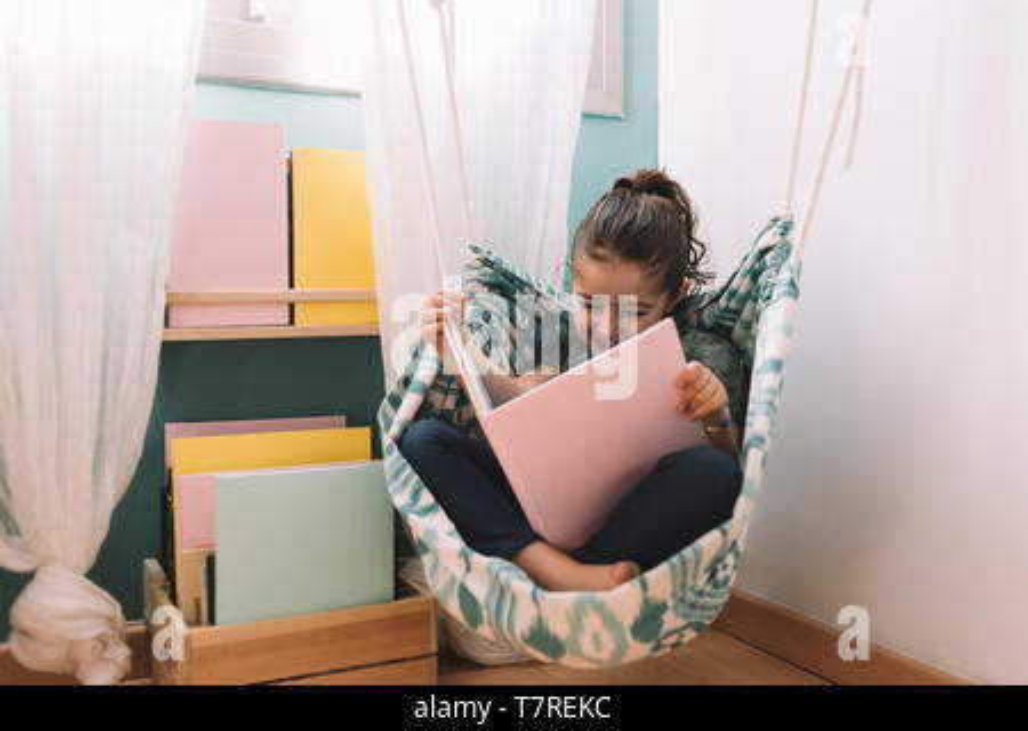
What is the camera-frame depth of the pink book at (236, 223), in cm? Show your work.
Edges: (229, 119), (229, 326)
Actual size across the line of sight ~ 26.5 cm
Size in pixels = 326 - 119 = 207 px
Focal length ~ 880 px
Distance from the camera = focal length * actual size / size in pixels = 880 * 26.5 / 207 = 112.7 cm
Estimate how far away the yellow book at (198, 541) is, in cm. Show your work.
Edges: (204, 434), (204, 624)
Actual size across the line of sight ~ 23.6 cm
Size in pixels = 624 - 434 = 190 px
Distance from the camera = focal length * actual size / size in pixels = 880 * 23.6 / 190 = 109.3 cm
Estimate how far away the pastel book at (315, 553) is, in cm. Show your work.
Edges: (214, 545), (394, 545)
Actual size across the line of sight ~ 21.1 cm
Size in pixels = 394 - 214 = 180 px
Distance from the camera = focal length * actual size / size in pixels = 880 * 21.1 / 180 = 103.2 cm
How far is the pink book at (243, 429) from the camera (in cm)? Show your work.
Edges: (164, 458), (344, 415)
Actual size across the line of sight ~ 25.7 cm
Size in pixels = sqrt((344 - 164)**2 + (458 - 415)**2) = 185 px
Distance from the camera = focal length * actual size / size in pixels = 880 * 25.7 / 185 = 122.2 cm
